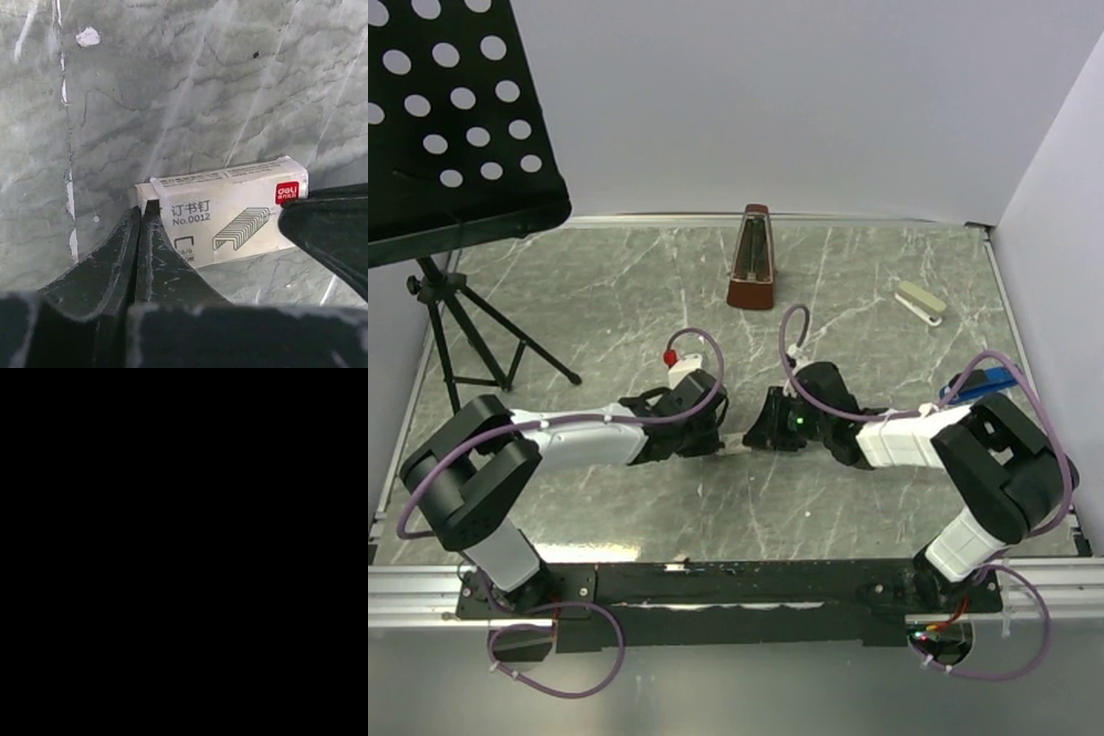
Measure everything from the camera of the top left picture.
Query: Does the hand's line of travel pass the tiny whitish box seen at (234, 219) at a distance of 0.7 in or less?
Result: no
